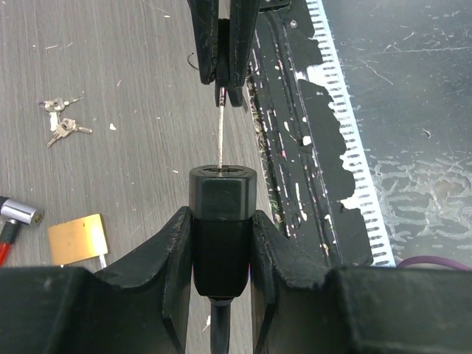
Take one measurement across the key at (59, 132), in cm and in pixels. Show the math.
Real size: about 4.1 cm
Edge pixels: (47, 145), (69, 123)
Apparent size = sqrt((69 - 47)^2 + (145 - 123)^2) = 31 px
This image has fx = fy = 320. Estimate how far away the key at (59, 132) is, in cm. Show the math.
Depth = focal length * real size / apparent size = 320 * 4.1 / 31 = 42.3 cm
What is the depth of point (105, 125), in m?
0.432
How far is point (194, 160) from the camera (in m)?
0.426
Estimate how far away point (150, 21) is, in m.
0.464
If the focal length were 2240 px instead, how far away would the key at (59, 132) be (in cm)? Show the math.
Depth = focal length * real size / apparent size = 2240 * 4.1 / 31 = 296.3 cm
